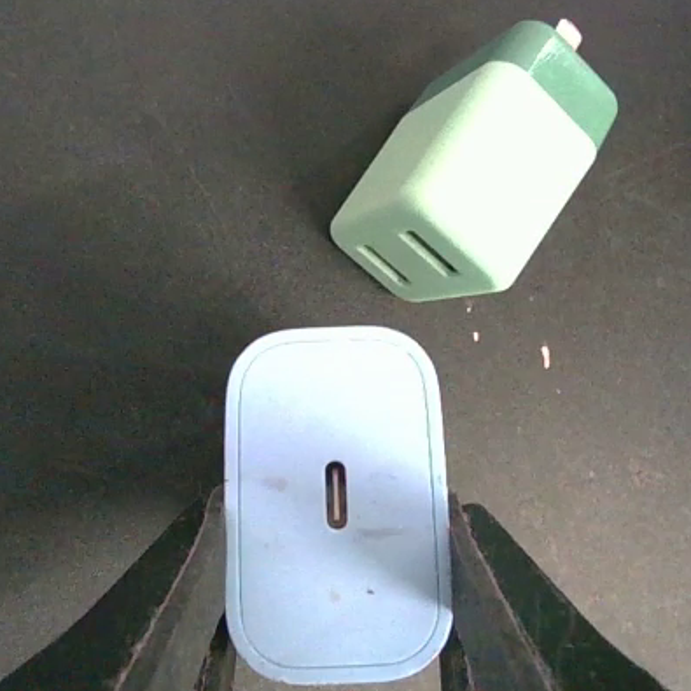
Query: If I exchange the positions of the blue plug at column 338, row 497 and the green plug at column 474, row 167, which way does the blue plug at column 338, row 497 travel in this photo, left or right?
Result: Right.
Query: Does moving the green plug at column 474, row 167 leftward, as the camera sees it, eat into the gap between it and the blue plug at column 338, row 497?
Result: Yes.
